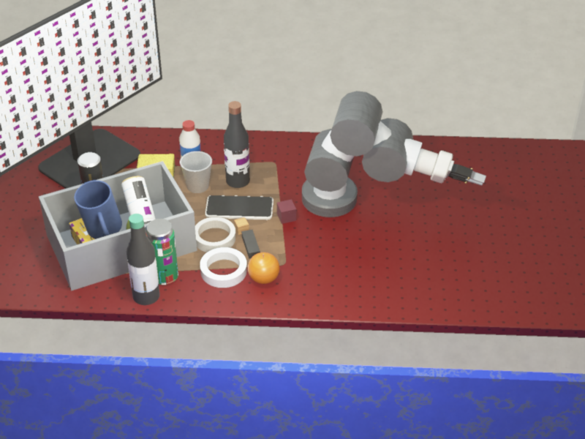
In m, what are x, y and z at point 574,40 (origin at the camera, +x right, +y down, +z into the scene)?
(1.234, -0.782, 4.656)

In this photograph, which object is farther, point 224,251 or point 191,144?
point 191,144

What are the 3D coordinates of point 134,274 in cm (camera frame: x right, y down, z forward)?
(-33.7, 11.8, 227.5)

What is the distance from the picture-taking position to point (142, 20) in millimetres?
2608

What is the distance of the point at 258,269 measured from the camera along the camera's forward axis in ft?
7.682

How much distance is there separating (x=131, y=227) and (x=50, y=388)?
0.365 meters

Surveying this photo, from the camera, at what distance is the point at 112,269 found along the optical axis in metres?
2.381

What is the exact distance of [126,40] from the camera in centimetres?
259.8

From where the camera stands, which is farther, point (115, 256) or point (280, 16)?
point (280, 16)

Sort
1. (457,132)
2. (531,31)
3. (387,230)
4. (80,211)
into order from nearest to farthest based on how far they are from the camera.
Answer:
(80,211) → (387,230) → (457,132) → (531,31)

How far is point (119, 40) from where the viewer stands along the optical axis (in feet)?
8.457

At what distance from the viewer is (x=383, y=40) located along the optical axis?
465.3cm

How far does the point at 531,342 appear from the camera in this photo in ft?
11.039

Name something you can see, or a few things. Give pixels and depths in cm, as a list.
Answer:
- cube (240,225): 248.6 cm
- monitor (75,84): 252.9 cm

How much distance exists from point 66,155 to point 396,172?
858mm

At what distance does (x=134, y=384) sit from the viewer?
6.800ft

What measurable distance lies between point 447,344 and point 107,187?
1.415m

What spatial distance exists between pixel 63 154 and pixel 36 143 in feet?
0.638
